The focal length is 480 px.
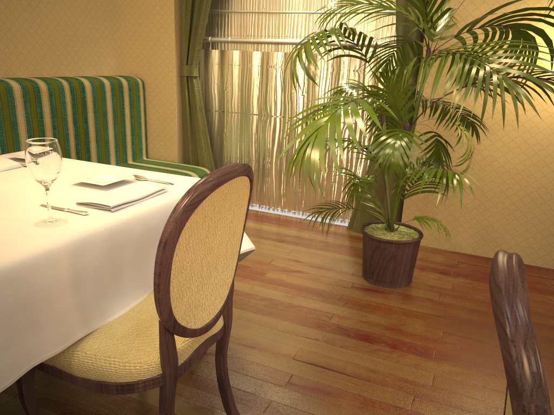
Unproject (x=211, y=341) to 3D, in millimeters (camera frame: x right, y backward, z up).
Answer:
(-192, -1404, -394)

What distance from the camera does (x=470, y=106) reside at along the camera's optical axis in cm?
300

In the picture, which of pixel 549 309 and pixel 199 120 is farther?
pixel 199 120

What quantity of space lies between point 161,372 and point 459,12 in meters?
2.69

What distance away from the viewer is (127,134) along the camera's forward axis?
382 centimetres

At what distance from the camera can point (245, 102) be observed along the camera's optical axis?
3815 mm

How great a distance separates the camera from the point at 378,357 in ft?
6.76

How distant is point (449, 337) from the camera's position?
2228 mm

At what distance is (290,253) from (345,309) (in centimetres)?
77

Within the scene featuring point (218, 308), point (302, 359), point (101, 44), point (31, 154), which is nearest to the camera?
point (31, 154)

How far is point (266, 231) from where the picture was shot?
11.5 feet

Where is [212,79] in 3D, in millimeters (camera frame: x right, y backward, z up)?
(-524, -3885, 1036)

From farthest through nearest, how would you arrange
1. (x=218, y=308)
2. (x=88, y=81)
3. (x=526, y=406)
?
(x=88, y=81), (x=218, y=308), (x=526, y=406)

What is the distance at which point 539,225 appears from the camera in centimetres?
302

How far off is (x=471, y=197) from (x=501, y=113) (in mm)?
559

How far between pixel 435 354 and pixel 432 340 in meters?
0.11

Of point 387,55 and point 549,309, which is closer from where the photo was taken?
point 549,309

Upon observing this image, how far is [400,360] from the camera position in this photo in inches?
80.5

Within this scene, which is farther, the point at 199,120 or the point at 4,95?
the point at 199,120

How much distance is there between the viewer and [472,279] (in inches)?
112

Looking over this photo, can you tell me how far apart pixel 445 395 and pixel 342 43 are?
2436 mm

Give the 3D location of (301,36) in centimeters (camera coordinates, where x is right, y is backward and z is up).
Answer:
(18, -355, 127)

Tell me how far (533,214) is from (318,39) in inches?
71.2
